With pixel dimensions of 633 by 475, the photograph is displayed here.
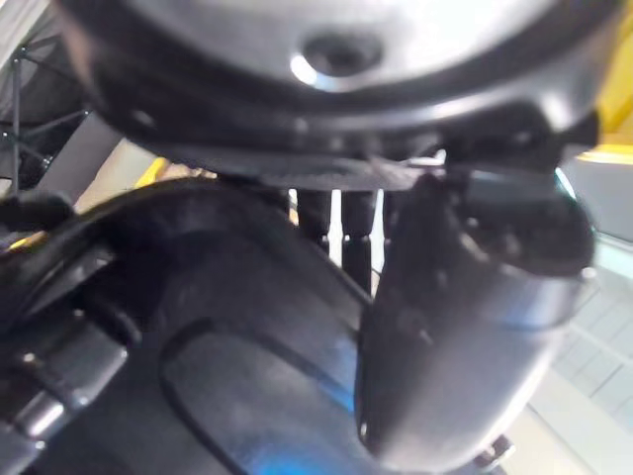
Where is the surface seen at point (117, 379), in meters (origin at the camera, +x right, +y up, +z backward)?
(-0.068, -0.040, -0.095)

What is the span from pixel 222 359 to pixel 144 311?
28 millimetres

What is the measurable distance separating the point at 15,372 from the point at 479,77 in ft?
0.371

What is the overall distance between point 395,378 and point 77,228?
0.313ft

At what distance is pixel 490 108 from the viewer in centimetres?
4.3

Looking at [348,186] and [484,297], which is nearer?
[484,297]

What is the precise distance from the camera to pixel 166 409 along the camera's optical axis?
95 millimetres

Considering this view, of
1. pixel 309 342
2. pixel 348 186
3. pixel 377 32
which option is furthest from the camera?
pixel 309 342

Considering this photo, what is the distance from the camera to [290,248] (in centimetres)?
9.3

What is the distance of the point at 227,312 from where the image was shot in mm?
93

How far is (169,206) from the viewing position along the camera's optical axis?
0.288ft

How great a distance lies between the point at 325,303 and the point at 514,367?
0.054 meters

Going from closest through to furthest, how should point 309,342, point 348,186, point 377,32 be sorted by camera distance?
point 377,32 < point 348,186 < point 309,342

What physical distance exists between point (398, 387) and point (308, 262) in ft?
0.149

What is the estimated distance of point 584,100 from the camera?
0.043 metres

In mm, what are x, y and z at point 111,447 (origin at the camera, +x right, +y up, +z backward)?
(-70, -61, -93)

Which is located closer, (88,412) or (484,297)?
(484,297)

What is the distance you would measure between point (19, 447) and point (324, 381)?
7.6cm

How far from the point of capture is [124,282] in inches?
3.53

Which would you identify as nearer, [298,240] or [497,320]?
[497,320]

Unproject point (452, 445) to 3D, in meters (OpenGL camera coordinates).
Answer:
(0.027, -0.042, -0.065)

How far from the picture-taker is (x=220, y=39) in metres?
0.040

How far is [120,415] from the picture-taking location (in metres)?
0.094
